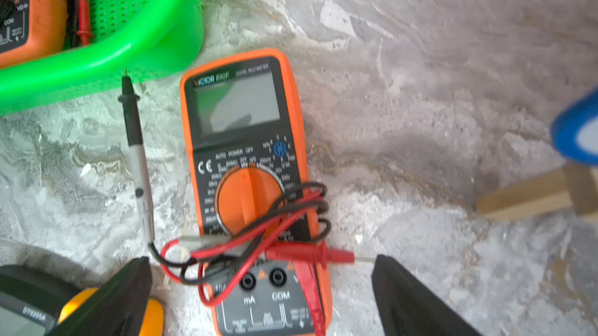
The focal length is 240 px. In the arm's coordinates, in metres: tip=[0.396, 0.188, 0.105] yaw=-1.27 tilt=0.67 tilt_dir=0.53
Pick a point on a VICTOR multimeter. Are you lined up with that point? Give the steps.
VICTOR multimeter: pixel (240, 97)
Going straight down, the gripper lands at: (278, 246)
Offset right in the picture: about -0.025 m
Offset up in the picture: about 0.084 m
Picture right, in the arm's axes = (cos(yaw), sin(yaw)) = (cos(-1.27), sin(-1.27)) = (0.296, -0.955)
Picture up, in the arm's axes = (-sin(yaw), cos(yaw)) = (0.955, 0.296)
Move = offset right * picture right + offset up * picture up = -0.025 * (0.296, -0.955) + 0.084 * (0.955, 0.296) = (0.073, 0.049) m
New position = tip + move = (0.396, 0.188) + (0.073, 0.049) = (0.469, 0.237) m
Length of the move = sqrt(0.073^2 + 0.049^2) = 0.088 m
Lined up (within 0.02 m)? 0.088 >= 0.02, so no
